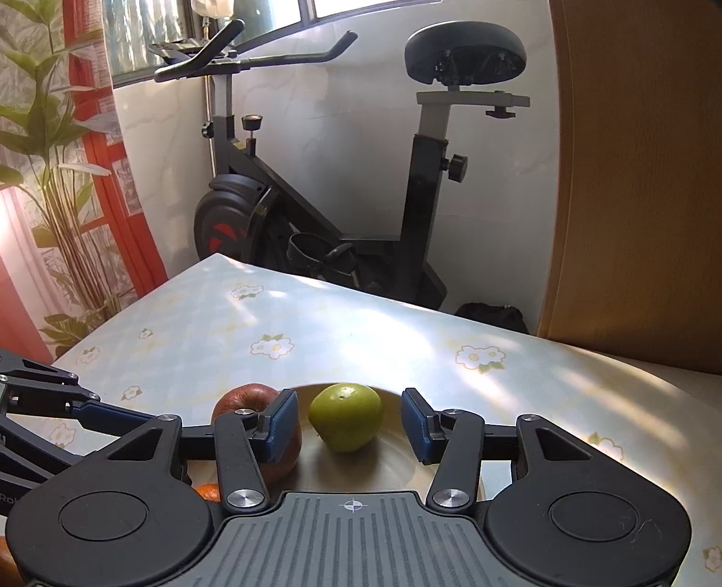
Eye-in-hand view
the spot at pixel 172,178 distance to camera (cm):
108
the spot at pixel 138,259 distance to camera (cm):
74
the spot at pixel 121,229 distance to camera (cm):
69
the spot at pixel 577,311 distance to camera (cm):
30
